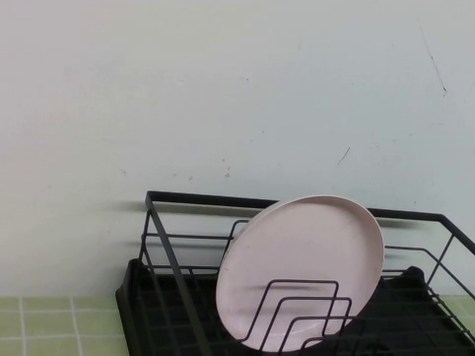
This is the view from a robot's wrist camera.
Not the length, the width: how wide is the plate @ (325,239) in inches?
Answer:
Probably around 7.4 inches.
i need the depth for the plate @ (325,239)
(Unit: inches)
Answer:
Approximately 24.6 inches.
